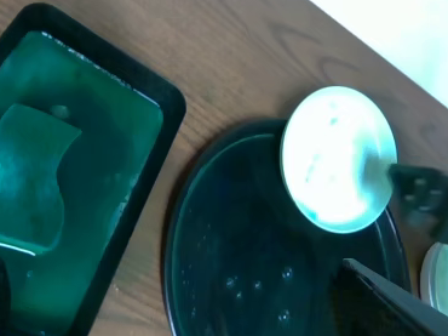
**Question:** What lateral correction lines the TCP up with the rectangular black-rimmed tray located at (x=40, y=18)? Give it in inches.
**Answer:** Left 5.1 inches

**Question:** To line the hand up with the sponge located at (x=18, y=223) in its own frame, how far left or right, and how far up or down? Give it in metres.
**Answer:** Left 0.132 metres / down 0.144 metres

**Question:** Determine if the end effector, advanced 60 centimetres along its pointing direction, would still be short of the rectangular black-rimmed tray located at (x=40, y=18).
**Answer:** Nope

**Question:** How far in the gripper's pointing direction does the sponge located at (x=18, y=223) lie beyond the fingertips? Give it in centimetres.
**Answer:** ~20.4 centimetres

